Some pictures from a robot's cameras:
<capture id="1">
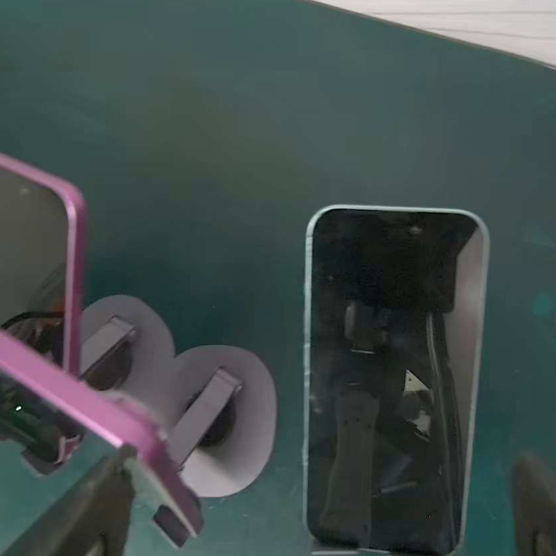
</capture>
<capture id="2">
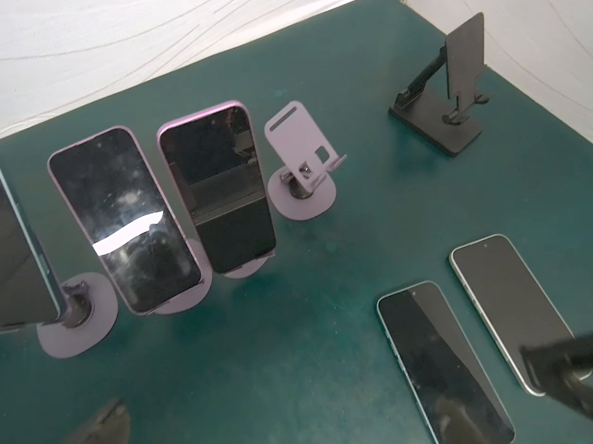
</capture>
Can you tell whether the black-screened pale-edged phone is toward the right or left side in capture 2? Left
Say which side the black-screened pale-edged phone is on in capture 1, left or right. Right
